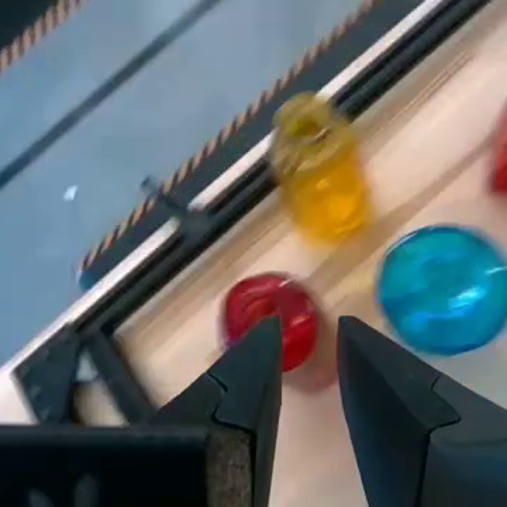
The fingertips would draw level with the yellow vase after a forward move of 17 cm.
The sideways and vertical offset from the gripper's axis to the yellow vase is 1 cm right and 2 cm up.
